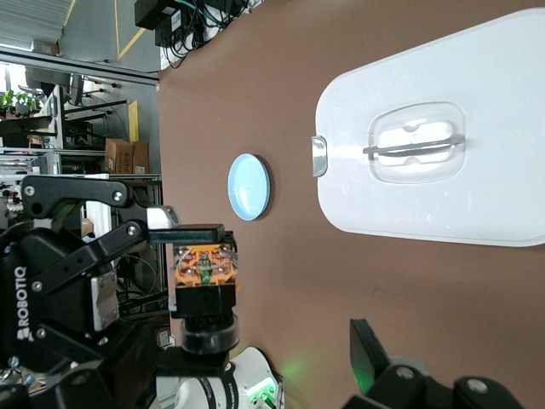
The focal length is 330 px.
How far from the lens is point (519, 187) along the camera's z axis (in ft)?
1.084

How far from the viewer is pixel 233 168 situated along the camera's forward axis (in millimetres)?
960

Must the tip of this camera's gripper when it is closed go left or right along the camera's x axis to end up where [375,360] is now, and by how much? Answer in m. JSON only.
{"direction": "right", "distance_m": 0.046}

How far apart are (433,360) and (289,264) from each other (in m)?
0.380

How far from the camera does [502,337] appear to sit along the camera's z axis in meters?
0.483

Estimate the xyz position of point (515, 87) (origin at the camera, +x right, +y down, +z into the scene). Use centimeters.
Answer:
(24.1, -11.9, 32.7)

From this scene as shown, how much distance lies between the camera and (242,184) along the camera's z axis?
93.6 centimetres

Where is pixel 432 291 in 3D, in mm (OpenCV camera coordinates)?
(269, 147, 558)

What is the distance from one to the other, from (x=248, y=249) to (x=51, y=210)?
2.641 ft

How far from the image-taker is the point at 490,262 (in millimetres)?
489

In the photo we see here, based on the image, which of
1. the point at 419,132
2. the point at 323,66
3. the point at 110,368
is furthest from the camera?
the point at 323,66

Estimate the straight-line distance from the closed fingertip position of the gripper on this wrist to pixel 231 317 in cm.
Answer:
3.3

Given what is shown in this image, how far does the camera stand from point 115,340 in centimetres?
18.2

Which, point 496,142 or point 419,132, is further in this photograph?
point 419,132

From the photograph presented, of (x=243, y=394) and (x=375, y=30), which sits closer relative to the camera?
(x=375, y=30)

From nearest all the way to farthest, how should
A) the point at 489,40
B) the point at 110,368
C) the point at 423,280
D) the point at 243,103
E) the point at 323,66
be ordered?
the point at 110,368
the point at 489,40
the point at 423,280
the point at 323,66
the point at 243,103

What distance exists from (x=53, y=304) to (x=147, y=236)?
0.063m

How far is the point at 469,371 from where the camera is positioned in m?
0.520

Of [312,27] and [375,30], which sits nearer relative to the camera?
[375,30]

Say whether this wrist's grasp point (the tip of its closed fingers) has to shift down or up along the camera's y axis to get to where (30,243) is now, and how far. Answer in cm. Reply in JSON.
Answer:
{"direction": "up", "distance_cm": 4.0}

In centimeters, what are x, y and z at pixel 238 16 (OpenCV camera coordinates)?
(-10.4, -53.9, 93.3)

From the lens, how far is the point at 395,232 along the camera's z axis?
0.440m

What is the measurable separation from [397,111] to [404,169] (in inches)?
2.99

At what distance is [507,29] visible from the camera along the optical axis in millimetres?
329

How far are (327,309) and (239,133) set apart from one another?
1.781 feet

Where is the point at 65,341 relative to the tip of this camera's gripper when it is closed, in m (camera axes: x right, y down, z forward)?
(-0.100, 0.012, 0.009)

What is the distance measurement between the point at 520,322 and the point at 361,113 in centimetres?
37.4
